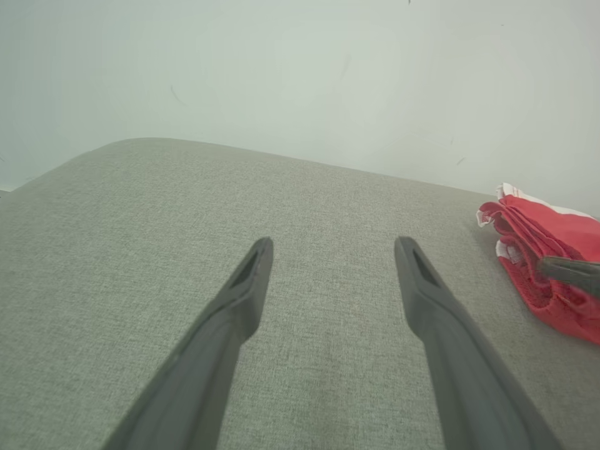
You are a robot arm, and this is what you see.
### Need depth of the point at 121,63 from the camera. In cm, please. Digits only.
60.4

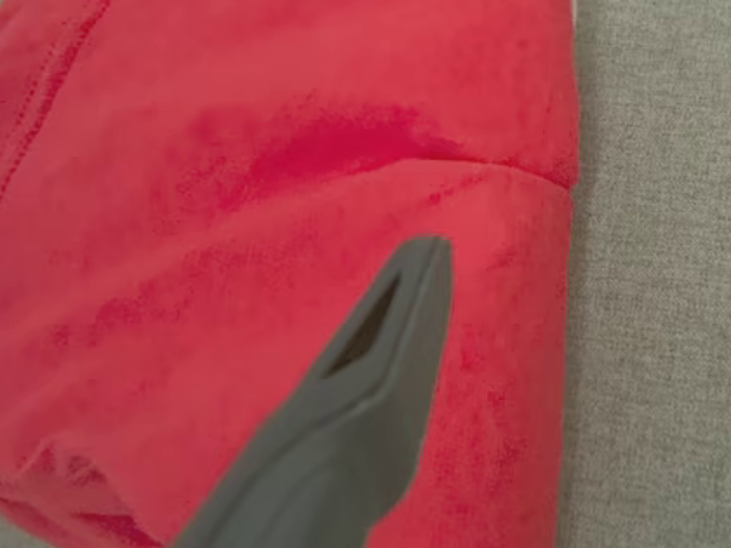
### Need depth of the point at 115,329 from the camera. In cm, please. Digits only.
20.6

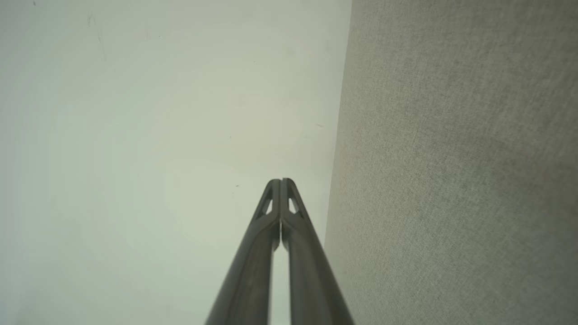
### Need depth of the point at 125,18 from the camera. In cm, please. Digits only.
30.2

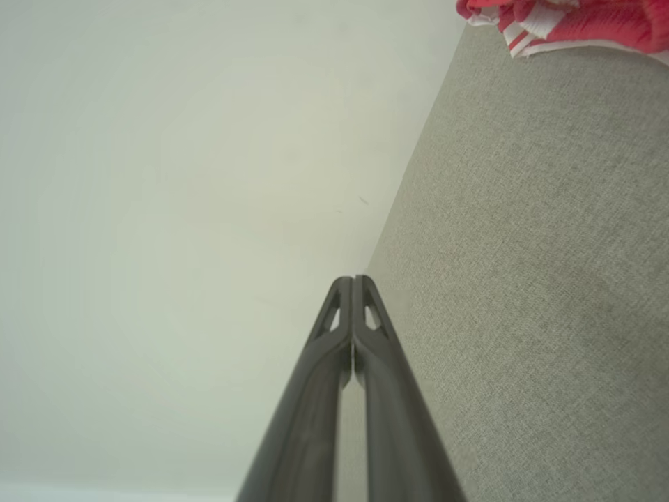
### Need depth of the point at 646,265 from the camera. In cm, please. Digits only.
12.9

